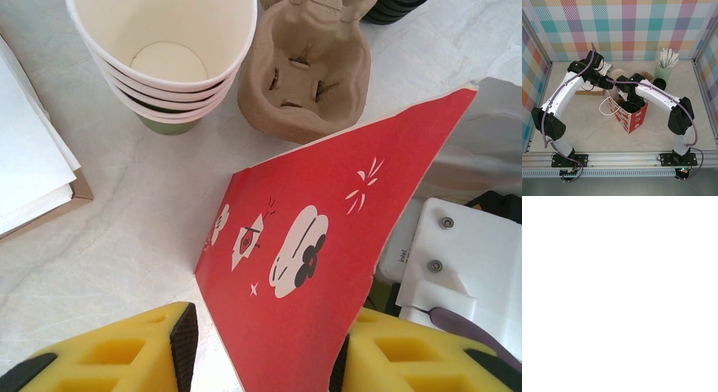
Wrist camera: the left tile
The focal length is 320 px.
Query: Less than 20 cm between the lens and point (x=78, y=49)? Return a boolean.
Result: false
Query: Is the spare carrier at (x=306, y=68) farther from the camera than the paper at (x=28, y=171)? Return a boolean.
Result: true
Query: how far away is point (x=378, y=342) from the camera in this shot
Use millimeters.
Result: 67 mm
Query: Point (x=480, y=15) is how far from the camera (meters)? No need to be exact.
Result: 0.43 m
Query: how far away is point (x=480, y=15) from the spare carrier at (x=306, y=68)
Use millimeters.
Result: 309 mm
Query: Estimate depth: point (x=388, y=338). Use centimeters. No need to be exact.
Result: 7 cm
